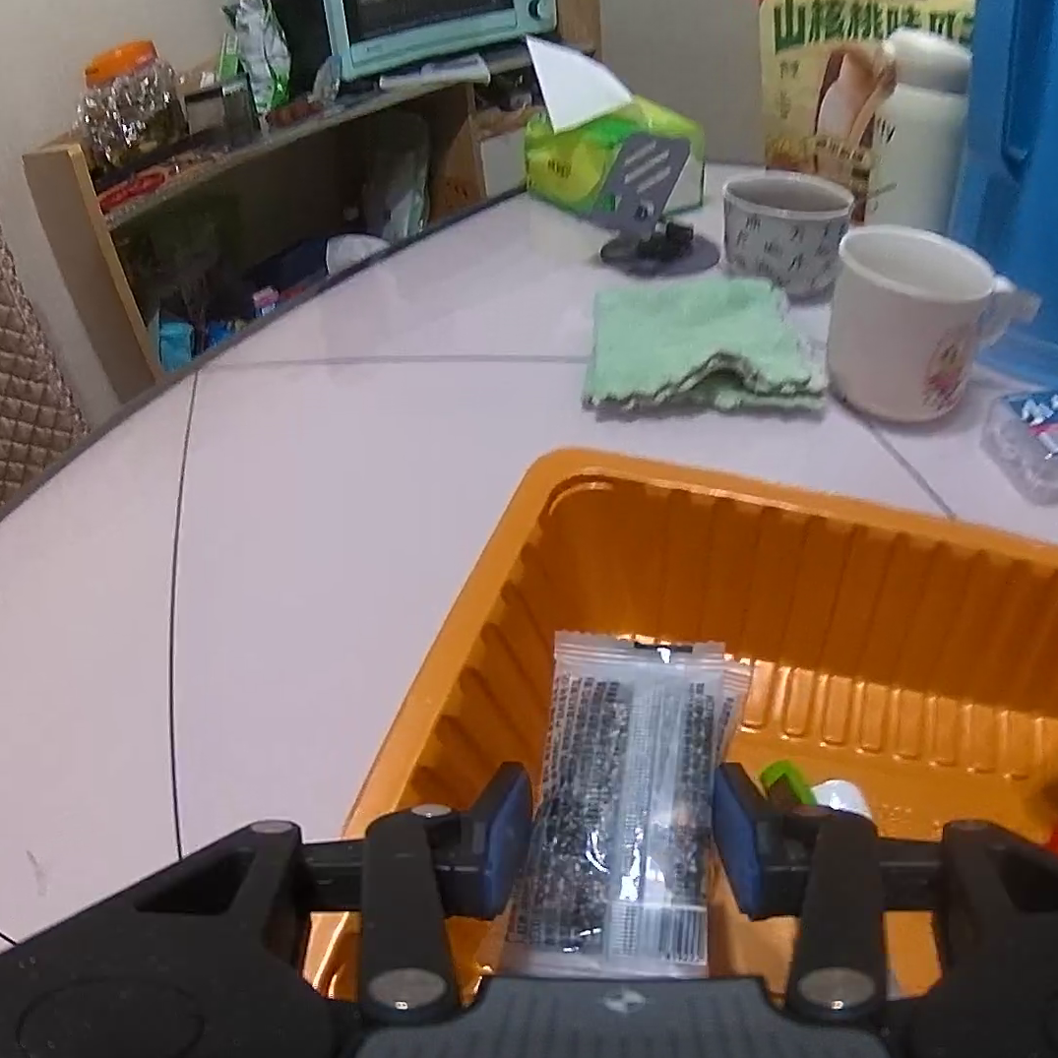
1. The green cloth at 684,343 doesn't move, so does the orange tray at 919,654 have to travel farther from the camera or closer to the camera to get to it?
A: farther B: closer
A
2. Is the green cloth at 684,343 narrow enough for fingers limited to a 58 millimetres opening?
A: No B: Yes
A
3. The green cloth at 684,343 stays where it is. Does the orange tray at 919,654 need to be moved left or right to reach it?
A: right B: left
B
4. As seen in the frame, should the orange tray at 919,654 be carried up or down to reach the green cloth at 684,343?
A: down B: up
B
